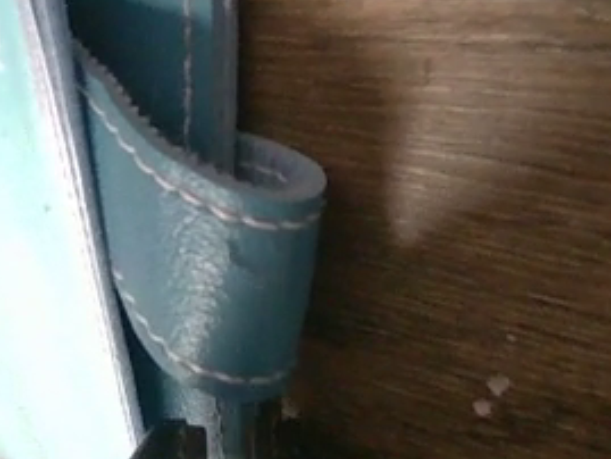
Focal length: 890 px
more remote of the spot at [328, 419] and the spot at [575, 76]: the spot at [328, 419]
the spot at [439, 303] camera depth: 8 cm
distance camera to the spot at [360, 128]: 7 cm
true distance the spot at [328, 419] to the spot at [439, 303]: 2 cm
